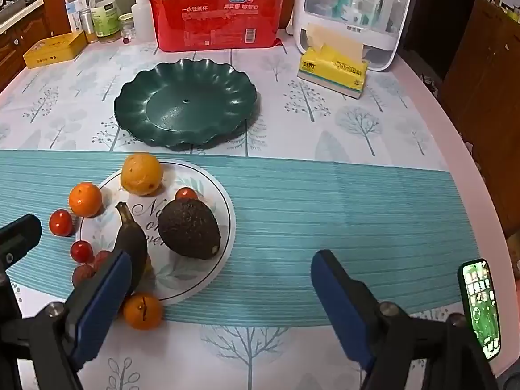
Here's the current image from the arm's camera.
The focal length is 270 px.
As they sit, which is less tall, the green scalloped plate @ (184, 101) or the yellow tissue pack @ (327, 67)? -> The green scalloped plate is less tall.
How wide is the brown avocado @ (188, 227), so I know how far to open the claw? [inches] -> 2.5 in
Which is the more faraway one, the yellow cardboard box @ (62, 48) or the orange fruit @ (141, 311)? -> My answer is the yellow cardboard box.
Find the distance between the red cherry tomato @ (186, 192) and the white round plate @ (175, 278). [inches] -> Approximately 4.0 in.
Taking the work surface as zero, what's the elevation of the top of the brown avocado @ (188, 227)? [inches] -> Its top is 2.2 in up.
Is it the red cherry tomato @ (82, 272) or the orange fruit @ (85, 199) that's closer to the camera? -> Pretty sure it's the red cherry tomato.
